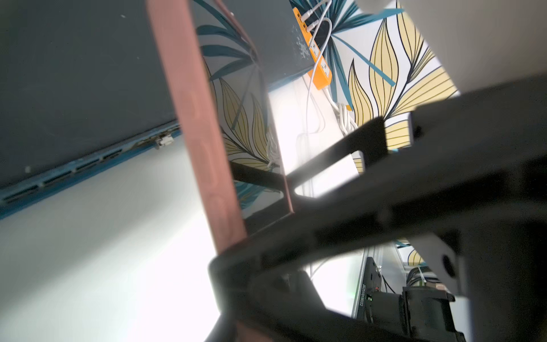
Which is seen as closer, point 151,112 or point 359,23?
point 151,112

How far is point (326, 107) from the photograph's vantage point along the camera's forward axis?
47.8cm

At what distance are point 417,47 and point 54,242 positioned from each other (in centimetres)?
60.5

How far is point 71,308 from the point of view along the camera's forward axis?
0.376 feet

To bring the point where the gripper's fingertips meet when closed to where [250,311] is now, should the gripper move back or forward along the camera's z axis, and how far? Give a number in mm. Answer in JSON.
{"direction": "back", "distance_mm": 32}

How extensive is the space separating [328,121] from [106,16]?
1.383 feet

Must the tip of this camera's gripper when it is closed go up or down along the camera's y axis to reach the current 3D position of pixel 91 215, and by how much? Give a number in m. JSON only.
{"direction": "up", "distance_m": 0.022}

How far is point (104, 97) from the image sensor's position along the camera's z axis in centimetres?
11.4

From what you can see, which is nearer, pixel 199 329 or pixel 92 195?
pixel 92 195

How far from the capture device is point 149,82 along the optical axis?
13.6cm

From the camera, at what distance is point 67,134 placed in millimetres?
99

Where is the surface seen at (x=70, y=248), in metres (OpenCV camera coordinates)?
(-0.127, 0.046, 0.119)

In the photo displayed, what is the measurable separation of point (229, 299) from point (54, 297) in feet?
0.40

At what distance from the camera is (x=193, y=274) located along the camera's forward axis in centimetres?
16.7

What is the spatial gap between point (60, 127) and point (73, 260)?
0.08m

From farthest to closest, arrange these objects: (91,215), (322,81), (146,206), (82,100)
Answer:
1. (322,81)
2. (146,206)
3. (91,215)
4. (82,100)

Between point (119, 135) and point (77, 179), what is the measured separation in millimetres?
43

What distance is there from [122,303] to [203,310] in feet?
0.21

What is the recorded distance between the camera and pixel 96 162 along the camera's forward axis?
0.12m

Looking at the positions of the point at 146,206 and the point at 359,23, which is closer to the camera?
the point at 146,206

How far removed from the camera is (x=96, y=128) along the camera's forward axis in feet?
0.36

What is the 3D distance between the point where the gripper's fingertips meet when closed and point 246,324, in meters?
0.03

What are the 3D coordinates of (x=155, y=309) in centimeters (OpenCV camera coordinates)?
(-8.8, 9.8, 14.3)

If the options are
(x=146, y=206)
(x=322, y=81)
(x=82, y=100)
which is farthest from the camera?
(x=322, y=81)

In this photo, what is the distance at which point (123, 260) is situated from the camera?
0.448 ft

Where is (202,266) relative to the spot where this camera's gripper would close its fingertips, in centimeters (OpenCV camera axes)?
(-6.4, 3.1, 7.9)

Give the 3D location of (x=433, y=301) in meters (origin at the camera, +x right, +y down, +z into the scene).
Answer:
(0.263, 0.201, 0.313)
